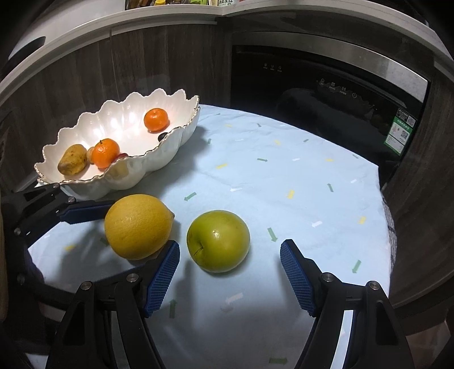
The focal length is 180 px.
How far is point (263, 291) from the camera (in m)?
0.121
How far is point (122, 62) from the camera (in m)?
0.332
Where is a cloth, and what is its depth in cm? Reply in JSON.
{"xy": [289, 182], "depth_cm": 20.9}
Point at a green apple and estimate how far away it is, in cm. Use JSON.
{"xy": [218, 238], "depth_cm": 11.1}
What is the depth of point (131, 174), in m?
0.150
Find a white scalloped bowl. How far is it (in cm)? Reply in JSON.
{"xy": [119, 122], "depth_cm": 28.8}
